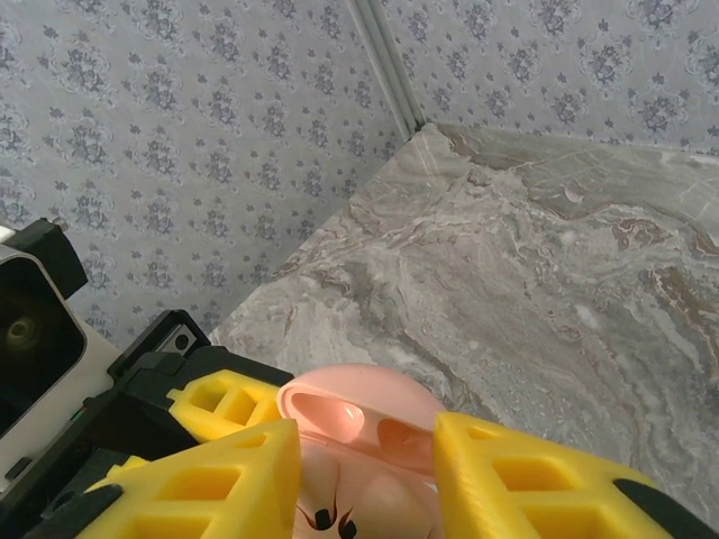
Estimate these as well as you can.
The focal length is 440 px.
Seen from the camera, the surface at (494, 209) lies at a depth of 23.1 in.
The difference in camera distance, the surface at (643, 261) minus the surface at (43, 359), is 12.9 in.
The surface at (406, 308) appears at a camera distance of 21.2 in.
The camera is separated from the surface at (551, 200) by 21.8 in.
From where the picture was taken, the surface at (316, 18) is about 27.1 in away.
The surface at (537, 152) is at a depth of 24.7 in.
